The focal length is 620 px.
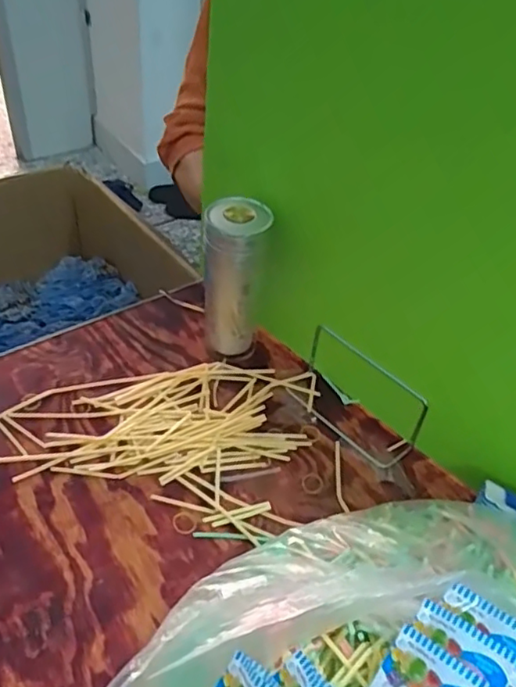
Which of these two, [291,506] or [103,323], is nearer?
[291,506]

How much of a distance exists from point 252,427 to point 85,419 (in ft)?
0.591

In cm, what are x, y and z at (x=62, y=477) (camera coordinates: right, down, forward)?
(-19.5, 13.3, 61.7)

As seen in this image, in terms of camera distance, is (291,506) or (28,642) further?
(291,506)

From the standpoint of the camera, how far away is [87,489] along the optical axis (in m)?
0.610

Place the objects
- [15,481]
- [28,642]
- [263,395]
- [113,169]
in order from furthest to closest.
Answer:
[113,169] > [263,395] > [15,481] > [28,642]

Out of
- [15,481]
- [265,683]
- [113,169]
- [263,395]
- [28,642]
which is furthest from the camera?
[113,169]

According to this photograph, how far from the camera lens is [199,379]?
71.0 cm

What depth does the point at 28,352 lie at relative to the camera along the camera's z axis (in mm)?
745

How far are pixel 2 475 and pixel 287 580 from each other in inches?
12.60

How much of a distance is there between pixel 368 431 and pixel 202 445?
0.184 metres

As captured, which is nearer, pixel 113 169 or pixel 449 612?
pixel 449 612

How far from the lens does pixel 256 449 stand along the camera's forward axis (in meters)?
0.649

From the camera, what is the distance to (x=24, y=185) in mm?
1168

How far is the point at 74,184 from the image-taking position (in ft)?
3.822

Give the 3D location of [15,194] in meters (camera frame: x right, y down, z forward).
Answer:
(-0.458, -0.281, 1.166)

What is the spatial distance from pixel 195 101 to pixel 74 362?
427 millimetres

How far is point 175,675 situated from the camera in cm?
42.2

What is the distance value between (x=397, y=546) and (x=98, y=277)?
36.71 inches

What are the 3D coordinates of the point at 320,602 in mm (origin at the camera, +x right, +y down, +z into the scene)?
(42, 176, 421)

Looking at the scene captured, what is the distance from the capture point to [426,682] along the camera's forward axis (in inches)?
15.30

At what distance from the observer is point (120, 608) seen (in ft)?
1.729

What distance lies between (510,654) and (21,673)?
1.195ft
